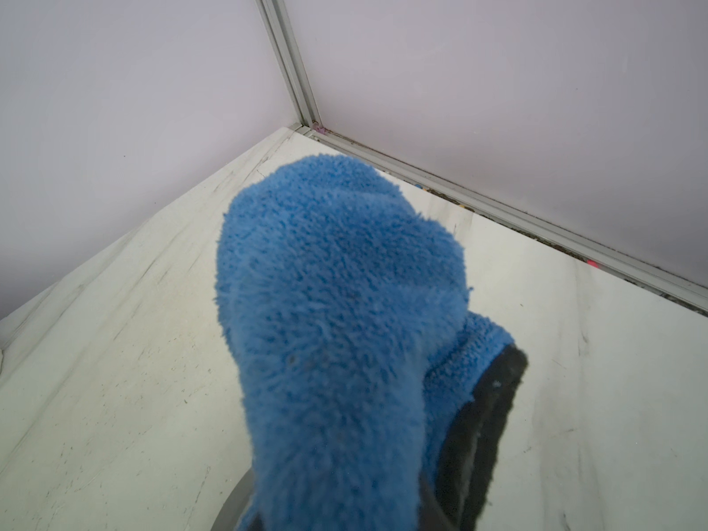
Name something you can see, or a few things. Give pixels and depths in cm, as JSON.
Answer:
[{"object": "blue fluffy microfibre rag", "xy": [340, 299], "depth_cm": 6.6}]

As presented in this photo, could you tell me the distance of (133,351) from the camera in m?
0.317

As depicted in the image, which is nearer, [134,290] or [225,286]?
[225,286]

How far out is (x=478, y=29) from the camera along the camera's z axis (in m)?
0.278

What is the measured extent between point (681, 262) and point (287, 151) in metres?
0.491

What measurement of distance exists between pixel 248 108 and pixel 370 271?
0.554 m

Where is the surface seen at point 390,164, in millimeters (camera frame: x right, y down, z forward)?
(52, -135, 424)

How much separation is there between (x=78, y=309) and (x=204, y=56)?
38.2 cm

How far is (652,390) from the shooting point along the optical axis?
0.664 ft

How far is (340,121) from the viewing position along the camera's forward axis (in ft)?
1.745

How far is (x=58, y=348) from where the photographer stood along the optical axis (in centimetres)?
34.3

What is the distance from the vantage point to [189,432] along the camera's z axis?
25.1 centimetres

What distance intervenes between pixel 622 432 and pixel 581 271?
11.8 cm

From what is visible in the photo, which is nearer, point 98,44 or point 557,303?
point 557,303

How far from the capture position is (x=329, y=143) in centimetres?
51.2

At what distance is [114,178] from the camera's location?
0.435 meters

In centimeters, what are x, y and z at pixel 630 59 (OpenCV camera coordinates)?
(19.9, -13.9, 21.7)

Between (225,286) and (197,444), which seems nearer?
(225,286)
